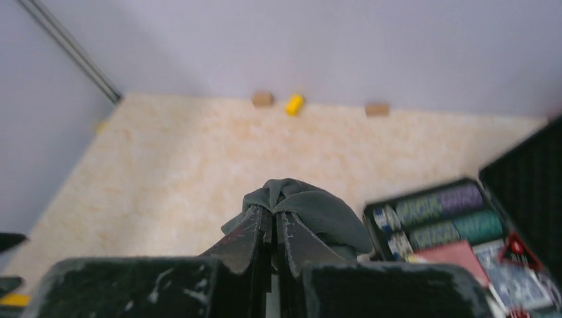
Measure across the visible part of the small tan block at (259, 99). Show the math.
Physical size ≈ 5.8 cm
Edge pixels: (252, 99), (273, 99)
Apparent size = 273 - 252 = 21 px
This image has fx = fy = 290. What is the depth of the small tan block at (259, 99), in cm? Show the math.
Distance = focal length × physical size / apparent size = 290 × 5.8 / 21 = 80.1 cm
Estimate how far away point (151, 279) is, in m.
0.032
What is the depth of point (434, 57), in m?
0.554
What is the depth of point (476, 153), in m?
0.593
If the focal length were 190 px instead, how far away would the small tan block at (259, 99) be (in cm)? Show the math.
Distance = focal length × physical size / apparent size = 190 × 5.8 / 21 = 52.5 cm
